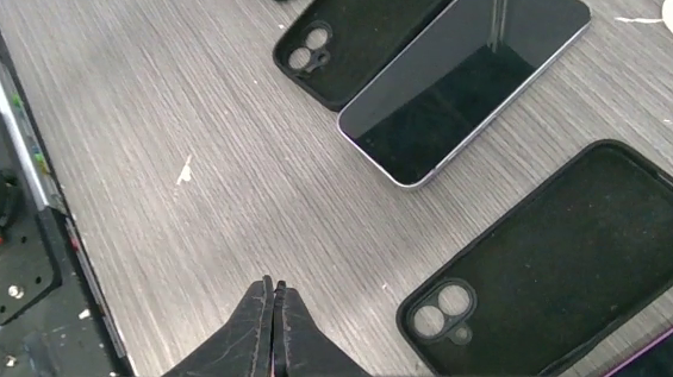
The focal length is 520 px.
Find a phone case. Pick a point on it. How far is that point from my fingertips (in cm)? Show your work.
Where the fingertips would meet: pixel (272, 296), depth ≈ 14.9 cm
Phone case: pixel (611, 231), depth ≈ 25.7 cm
Forward = object depth − fingertip depth = 25.7 − 14.9 = 10.8 cm
Right of the fingertips ≈ 16.9 cm
Down from the fingertips ≈ -2.0 cm
Total distance = √(forward² + right² + down²) = √(10.8² + 16.9² + (-2.0)²) = 20.2 cm
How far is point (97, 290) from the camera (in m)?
0.39
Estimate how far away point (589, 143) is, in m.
0.28
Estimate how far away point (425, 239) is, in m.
0.30
